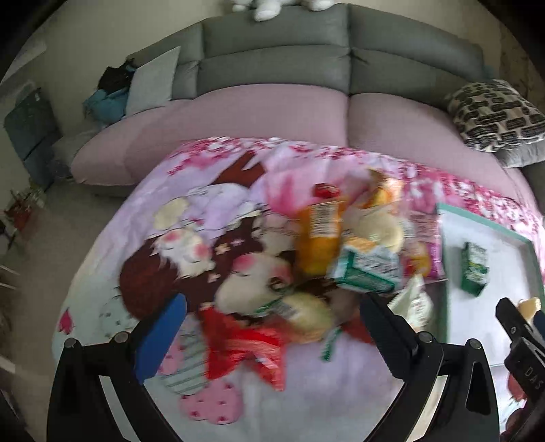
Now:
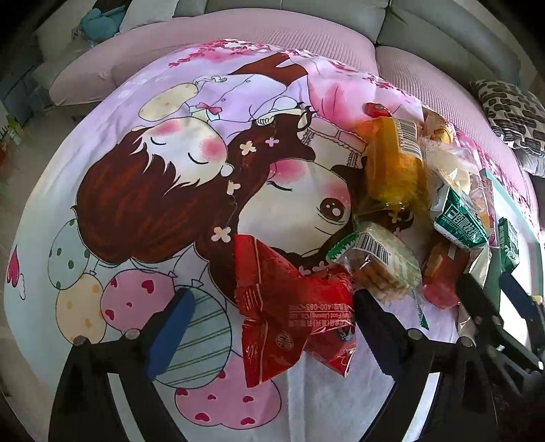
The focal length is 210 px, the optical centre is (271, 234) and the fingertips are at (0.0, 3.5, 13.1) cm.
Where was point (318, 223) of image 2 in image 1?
[267, 295]
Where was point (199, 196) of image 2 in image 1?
[194, 283]
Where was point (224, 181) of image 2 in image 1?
[209, 273]
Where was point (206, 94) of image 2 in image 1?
[194, 207]
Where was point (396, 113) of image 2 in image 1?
[344, 183]
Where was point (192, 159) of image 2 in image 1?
[189, 259]
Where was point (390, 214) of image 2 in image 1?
[322, 280]
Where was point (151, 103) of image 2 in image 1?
[158, 214]
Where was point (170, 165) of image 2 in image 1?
[176, 263]
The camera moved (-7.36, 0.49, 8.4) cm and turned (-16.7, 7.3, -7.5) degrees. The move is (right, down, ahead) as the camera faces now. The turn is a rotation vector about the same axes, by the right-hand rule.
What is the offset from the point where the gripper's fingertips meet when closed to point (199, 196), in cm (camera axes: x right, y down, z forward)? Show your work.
Match in image 1: (194, 283)
Lens distortion: too large to triangulate
Depth ≈ 14.4 cm
Right of the camera ≈ -5.3 cm
Down from the camera ≈ -2.8 cm
From the fingertips = (right, down, depth) - fingertips = (-5.3, -2.8, 14.4) - (0.0, 3.5, 13.1) = (-5.3, -6.3, 1.3) cm
If I closed now, would that point be between the fingertips? no
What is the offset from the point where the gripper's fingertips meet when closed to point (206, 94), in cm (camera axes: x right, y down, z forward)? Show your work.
Match in image 1: (194, 207)
Lens distortion: too large to triangulate
Depth ≈ 17.2 cm
Right of the camera ≈ -6.6 cm
Down from the camera ≈ -14.3 cm
From the fingertips = (right, down, depth) - fingertips = (-6.6, -14.3, 17.2) - (0.0, 3.5, 13.1) = (-6.6, -17.8, 4.1) cm
If I closed now, would that point be between the fingertips? no
